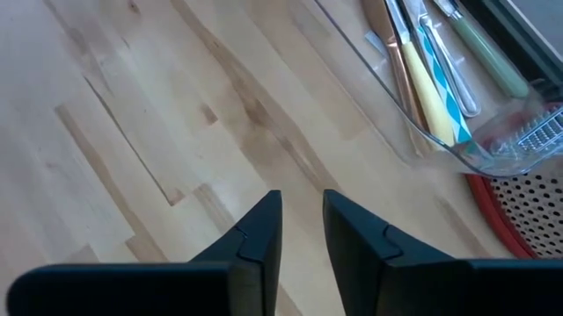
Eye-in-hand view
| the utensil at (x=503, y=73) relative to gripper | Right 20.6 cm; up 3.5 cm; forward 19.0 cm |
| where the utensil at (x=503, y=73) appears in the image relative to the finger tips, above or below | Above |
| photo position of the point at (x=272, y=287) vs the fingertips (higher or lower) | Lower |
